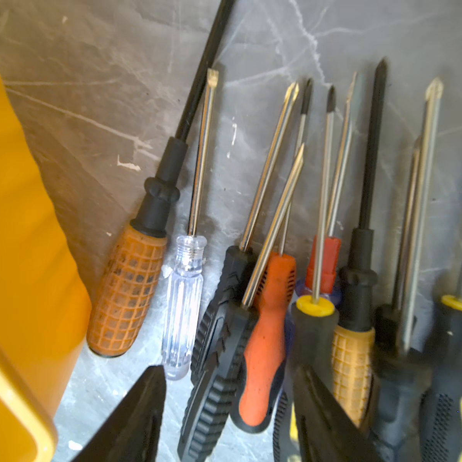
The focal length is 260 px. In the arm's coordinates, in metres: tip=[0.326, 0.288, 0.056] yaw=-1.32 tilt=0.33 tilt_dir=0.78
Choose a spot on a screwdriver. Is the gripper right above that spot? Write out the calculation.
Screwdriver: pixel (125, 291)
Going straight down, the gripper lands at: (232, 345)
Offset right in the image ≈ -0.051 m
Offset up in the image ≈ 0.020 m
Image right, in the arm's axes = (cos(yaw), sin(yaw)) = (cos(-1.32), sin(-1.32)) = (0.248, -0.969)
Image up, in the arm's axes = (-sin(yaw), cos(yaw)) = (0.969, 0.248)
Move = offset right × image right + offset up × image up = -0.051 × (0.248, -0.969) + 0.020 × (0.969, 0.248) = (0.007, 0.054) m
New position = tip + move = (0.326, 0.288) + (0.007, 0.054) = (0.333, 0.342) m
Distance to move = √(0.007² + 0.054²) = 0.054 m
Lined up (within 0.02 m)? 0.054 ≥ 0.02, so no
